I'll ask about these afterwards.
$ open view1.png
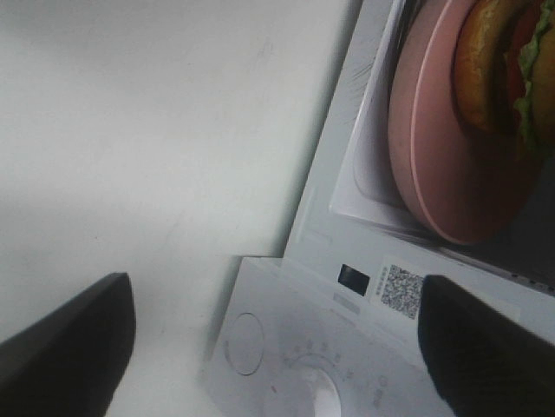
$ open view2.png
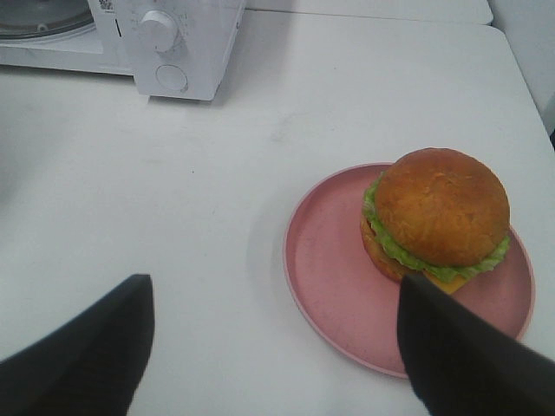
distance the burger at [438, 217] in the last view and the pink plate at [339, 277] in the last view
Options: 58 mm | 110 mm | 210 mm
110 mm
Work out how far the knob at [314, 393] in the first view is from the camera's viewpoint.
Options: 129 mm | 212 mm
212 mm
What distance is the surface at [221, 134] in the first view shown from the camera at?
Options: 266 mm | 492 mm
266 mm
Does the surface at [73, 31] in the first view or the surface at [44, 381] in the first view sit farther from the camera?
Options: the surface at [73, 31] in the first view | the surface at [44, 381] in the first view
the surface at [73, 31] in the first view
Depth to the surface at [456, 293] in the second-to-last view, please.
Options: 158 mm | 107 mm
107 mm
